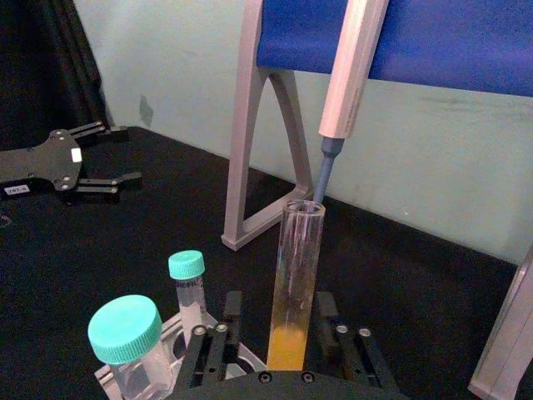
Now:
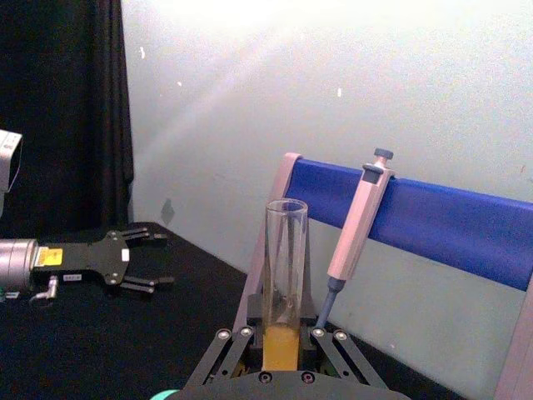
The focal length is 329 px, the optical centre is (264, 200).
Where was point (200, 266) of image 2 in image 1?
[188, 162]
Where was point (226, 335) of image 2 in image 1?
on the gripper
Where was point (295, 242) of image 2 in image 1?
moved
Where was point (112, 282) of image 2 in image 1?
[64, 187]
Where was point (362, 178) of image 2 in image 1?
out of view
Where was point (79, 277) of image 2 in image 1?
[25, 188]
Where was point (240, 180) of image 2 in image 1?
[212, 52]
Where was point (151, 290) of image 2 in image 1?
[115, 190]
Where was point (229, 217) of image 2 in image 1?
[210, 101]
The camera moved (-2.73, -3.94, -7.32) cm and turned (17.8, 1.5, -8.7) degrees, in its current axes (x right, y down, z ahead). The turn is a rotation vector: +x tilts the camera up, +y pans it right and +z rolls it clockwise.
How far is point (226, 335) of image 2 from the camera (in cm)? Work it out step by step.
In image 1: it moves with the camera, so can't triangulate
Depth ≈ 13.3 cm
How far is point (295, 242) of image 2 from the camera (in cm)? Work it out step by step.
In image 1: it moved, so can't triangulate
Depth ≈ 12.7 cm
